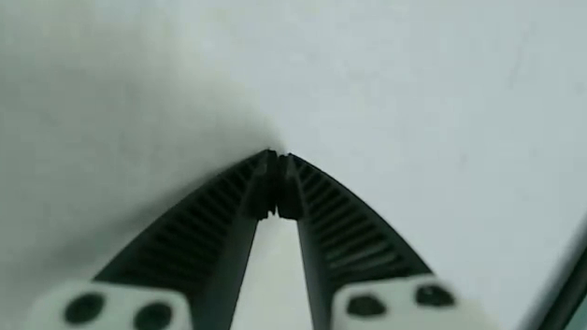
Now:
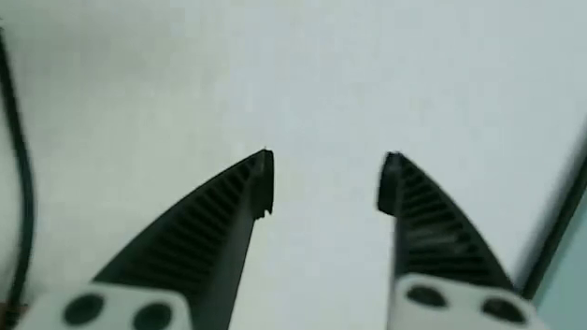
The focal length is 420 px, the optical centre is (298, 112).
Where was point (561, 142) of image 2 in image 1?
out of view
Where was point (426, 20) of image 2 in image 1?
out of view
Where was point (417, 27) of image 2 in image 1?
out of view
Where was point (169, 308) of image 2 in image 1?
on the gripper
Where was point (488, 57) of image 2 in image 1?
out of view
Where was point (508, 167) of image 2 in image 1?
out of view
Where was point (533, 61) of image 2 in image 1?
out of view
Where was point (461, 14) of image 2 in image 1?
out of view
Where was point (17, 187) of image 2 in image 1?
out of view
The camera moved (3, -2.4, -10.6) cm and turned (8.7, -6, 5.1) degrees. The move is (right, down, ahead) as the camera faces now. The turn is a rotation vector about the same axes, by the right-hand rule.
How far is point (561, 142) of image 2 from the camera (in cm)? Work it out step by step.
Same point in image 1: out of view, so can't triangulate
Estimated depth ~ 29.7 cm
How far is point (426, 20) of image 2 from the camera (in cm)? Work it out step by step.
Same point in image 1: out of view, so can't triangulate
Estimated depth ~ 24.2 cm
